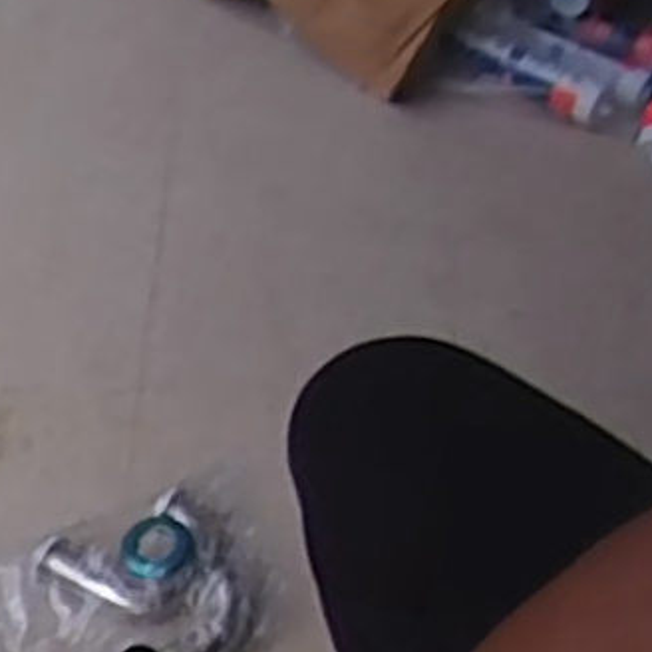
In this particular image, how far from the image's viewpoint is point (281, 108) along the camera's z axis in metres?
1.448

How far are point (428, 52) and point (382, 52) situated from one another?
0.189 feet

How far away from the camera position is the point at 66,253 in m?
1.298

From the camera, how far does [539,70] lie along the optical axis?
58.94 inches

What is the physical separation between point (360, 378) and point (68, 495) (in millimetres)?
535

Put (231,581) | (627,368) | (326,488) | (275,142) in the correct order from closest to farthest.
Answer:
(326,488) → (231,581) → (627,368) → (275,142)

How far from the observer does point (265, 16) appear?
5.034 feet

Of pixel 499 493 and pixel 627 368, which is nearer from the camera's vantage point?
pixel 499 493

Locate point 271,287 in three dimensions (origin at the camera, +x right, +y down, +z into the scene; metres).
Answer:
(-0.057, -0.040, 1.290)

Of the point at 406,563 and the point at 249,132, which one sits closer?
the point at 406,563

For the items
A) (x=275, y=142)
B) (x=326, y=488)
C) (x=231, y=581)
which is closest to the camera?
(x=326, y=488)

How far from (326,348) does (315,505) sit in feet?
1.933

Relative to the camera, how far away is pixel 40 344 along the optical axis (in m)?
1.225

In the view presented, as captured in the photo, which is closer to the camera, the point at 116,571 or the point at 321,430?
the point at 321,430

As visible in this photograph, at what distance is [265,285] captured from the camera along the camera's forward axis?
1288 millimetres

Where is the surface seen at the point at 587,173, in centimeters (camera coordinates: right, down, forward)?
(30.6, -17.8, 144.9)

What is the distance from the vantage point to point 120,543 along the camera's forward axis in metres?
1.062

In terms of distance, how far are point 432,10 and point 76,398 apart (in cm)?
66.4

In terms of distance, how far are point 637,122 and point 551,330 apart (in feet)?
1.147

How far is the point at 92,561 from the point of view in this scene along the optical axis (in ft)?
3.412

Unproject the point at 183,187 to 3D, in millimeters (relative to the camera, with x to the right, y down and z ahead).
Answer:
(-151, -146, 1321)

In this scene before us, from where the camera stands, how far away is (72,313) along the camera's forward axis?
1.233 meters

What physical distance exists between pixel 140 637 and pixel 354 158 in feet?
2.105
